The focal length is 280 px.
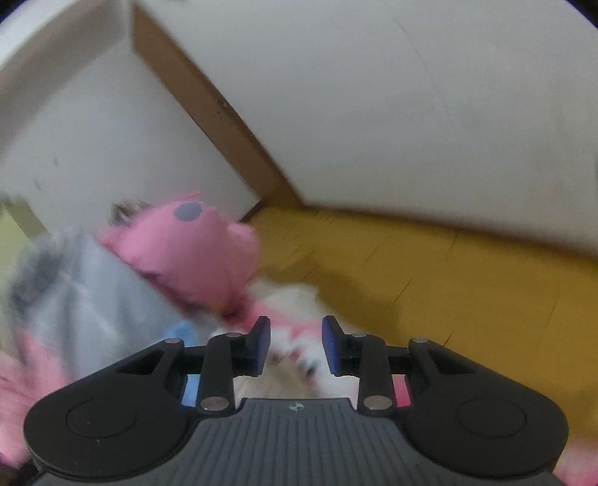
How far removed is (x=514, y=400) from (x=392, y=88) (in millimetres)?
879

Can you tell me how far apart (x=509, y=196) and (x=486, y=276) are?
26.1cm

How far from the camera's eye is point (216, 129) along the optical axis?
5.807ft

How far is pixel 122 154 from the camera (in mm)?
1835

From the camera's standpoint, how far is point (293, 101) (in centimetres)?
107.1

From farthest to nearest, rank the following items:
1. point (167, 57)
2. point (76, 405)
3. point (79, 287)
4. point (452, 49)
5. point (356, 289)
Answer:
point (167, 57), point (356, 289), point (452, 49), point (79, 287), point (76, 405)

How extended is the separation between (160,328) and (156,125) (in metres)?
2.191

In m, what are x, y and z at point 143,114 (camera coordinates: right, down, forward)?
(-1.255, -1.177, 1.834)

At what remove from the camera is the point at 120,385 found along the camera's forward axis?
0.054 m

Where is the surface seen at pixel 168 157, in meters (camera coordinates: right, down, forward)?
(-1.041, -0.815, 2.005)

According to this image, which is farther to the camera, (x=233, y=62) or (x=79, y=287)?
(x=233, y=62)

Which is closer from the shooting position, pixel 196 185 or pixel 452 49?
pixel 452 49

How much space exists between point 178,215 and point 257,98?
108.7 centimetres

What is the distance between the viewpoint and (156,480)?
1.25 inches

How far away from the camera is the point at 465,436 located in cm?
3.9

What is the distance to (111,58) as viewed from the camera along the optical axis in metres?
1.537

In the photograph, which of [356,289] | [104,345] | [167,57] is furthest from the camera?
[167,57]

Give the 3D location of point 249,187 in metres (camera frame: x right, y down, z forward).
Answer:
(-0.385, -0.577, 2.215)

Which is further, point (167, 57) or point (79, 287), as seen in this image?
point (167, 57)

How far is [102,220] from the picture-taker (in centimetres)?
185.3

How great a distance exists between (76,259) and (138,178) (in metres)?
1.859

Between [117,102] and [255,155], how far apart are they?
1.378 metres

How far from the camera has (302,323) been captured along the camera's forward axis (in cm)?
35.2
